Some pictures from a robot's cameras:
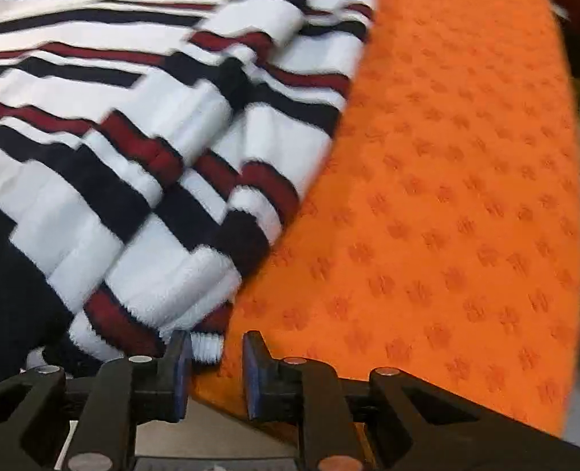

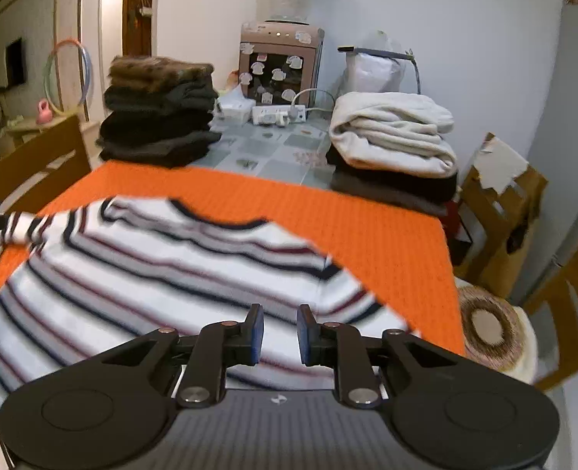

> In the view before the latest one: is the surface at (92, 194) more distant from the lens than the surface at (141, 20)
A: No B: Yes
A: No
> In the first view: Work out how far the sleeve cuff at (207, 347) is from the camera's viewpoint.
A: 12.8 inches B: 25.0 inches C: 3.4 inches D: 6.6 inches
D: 6.6 inches
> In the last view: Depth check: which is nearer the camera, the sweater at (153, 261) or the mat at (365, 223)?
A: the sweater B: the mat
A: the sweater
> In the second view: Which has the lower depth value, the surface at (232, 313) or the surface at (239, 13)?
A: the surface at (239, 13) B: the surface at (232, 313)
B: the surface at (232, 313)
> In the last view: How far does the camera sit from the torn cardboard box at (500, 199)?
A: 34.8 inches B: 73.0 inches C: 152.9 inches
A: 34.8 inches
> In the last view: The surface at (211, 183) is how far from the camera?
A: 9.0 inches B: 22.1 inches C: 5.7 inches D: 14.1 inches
B: 22.1 inches
